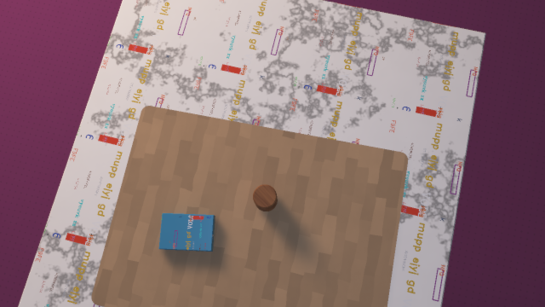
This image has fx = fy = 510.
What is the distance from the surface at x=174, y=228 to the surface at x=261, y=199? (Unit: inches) ~5.3 inches
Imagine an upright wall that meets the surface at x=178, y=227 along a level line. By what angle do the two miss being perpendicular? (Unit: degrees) ~0°
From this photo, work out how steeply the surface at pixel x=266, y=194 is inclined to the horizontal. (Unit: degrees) ~0°
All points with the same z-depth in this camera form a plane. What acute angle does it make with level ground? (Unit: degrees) ~13°
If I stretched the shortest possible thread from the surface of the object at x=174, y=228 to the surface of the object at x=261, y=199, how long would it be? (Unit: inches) ~2.4 inches
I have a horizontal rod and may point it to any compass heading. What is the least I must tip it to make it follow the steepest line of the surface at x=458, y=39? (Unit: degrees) ~0°
